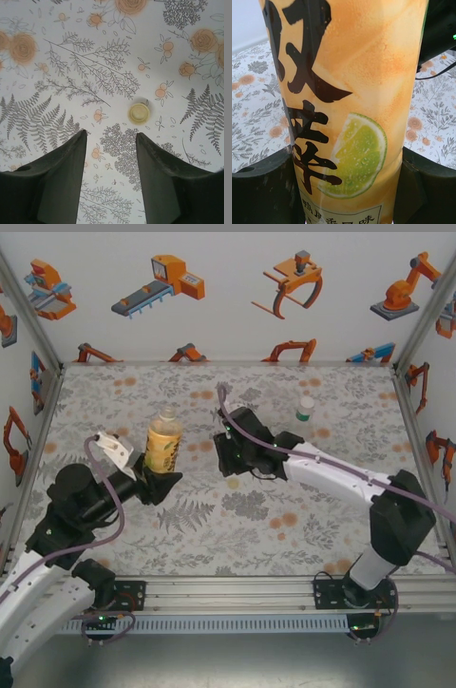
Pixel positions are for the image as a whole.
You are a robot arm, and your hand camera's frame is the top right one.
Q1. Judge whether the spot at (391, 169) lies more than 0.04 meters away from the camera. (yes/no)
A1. Yes

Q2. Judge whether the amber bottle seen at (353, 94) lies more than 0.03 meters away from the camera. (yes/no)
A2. Yes

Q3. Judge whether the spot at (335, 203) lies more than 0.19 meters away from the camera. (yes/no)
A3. No

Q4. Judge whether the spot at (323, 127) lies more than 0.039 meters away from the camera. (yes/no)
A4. Yes

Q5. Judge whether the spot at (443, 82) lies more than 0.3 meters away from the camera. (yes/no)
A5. Yes

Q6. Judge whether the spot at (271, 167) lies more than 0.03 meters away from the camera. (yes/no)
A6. Yes

